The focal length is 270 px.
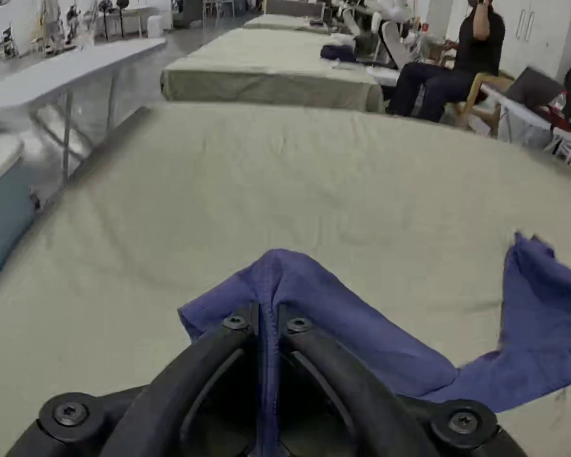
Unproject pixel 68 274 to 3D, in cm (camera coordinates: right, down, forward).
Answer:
(-35.1, 9.1, 35.4)

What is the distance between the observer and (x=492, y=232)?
51.8 cm

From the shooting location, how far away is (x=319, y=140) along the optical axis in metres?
0.707

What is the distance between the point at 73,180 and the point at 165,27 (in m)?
6.690

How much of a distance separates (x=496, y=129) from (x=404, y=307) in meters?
1.623

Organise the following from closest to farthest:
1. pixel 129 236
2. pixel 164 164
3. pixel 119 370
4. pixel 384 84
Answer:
pixel 119 370
pixel 129 236
pixel 164 164
pixel 384 84

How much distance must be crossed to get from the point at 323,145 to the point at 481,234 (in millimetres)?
449

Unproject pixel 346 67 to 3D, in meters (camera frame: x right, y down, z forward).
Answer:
(0.367, -0.909, 1.359)

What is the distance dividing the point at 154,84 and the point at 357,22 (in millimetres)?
3227

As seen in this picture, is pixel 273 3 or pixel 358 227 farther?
pixel 273 3

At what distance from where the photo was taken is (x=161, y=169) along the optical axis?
22.04 inches

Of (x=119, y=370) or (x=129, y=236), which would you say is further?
(x=129, y=236)

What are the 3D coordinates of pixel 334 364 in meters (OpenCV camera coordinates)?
(0.014, 0.040, 0.074)

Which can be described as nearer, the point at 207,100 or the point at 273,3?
the point at 207,100

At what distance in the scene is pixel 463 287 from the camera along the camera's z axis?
0.420m

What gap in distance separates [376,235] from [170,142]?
54.3 centimetres

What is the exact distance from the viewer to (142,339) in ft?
1.045

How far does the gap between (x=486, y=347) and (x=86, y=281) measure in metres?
0.638

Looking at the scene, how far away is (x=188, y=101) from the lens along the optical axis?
1251 millimetres

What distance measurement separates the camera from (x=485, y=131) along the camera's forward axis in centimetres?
140.7

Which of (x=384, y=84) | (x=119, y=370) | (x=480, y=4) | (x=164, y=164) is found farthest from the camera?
(x=384, y=84)

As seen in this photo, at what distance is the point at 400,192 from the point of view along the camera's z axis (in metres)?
0.584

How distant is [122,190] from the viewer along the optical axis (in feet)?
1.642
